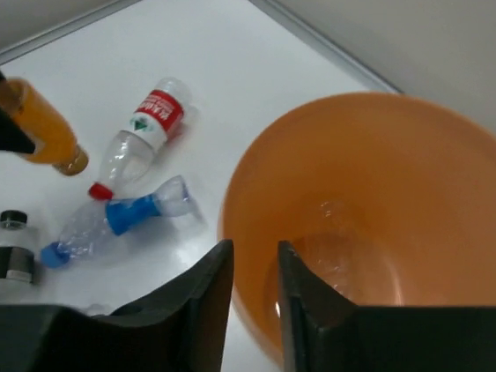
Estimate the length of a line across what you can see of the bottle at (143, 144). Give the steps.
Actual span ≈ 5.8 cm
Edge pixels: (123, 129), (156, 154)
Span in the image = √((156 - 123)² + (154 - 129)²) = 41 px
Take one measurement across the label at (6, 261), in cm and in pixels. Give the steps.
Actual span ≈ 3.8 cm
Edge pixels: (5, 278), (7, 247)
Span in the image = √((7 - 5)² + (278 - 247)²) = 31 px
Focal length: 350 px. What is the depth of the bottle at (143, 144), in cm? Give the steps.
Depth = focal length × actual span / span in the image = 350 × 5.8 / 41 = 49.5 cm
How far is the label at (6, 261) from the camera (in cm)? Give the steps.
Depth = focal length × actual span / span in the image = 350 × 3.8 / 31 = 42.9 cm
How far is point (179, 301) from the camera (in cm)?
8.2
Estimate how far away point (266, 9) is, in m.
0.720
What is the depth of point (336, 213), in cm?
41.5
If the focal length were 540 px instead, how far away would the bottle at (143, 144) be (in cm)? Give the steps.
Depth = focal length × actual span / span in the image = 540 × 5.8 / 41 = 76.4 cm
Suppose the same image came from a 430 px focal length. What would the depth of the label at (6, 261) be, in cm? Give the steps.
Depth = focal length × actual span / span in the image = 430 × 3.8 / 31 = 52.7 cm
